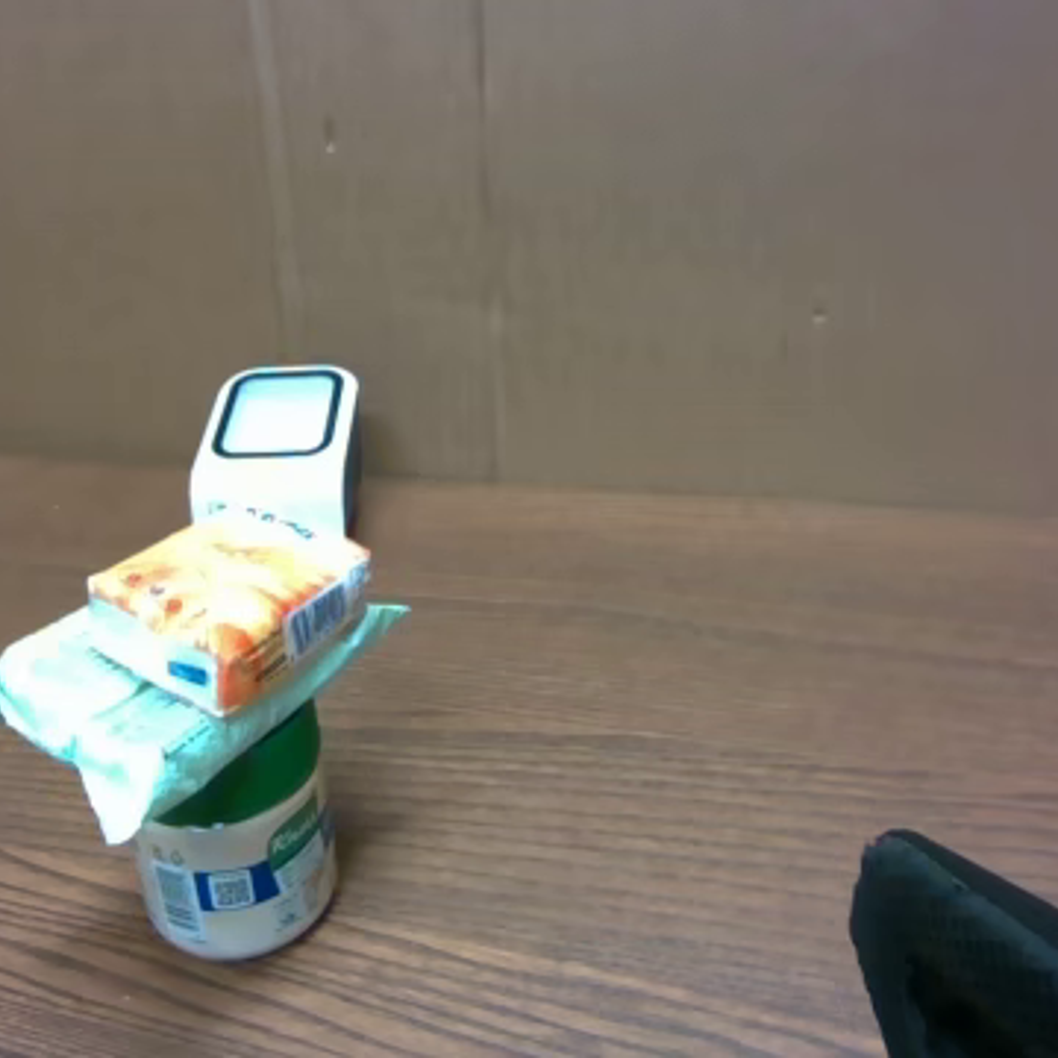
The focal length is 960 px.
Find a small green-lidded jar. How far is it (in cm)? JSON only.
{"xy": [239, 847], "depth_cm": 29.0}
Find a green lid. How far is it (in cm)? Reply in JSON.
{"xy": [271, 768], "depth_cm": 28.9}
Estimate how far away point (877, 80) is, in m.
0.489
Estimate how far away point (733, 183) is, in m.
0.531
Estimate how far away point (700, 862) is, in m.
0.335
